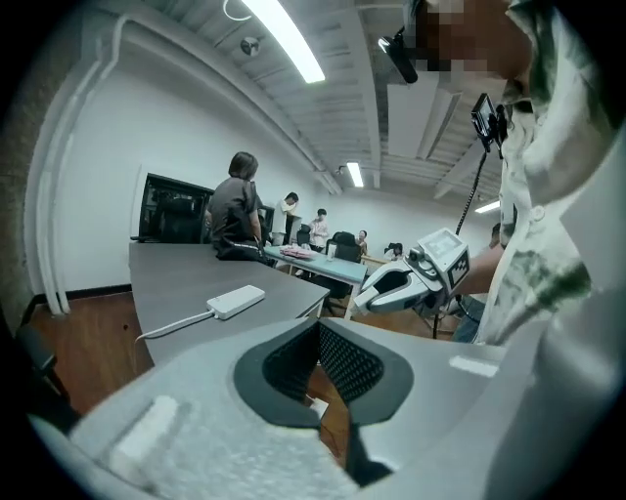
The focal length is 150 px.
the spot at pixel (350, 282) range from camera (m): 1.2
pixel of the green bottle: not visible
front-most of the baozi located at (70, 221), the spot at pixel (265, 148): can't see any baozi
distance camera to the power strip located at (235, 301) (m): 0.4
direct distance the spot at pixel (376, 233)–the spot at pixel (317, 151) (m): 2.6
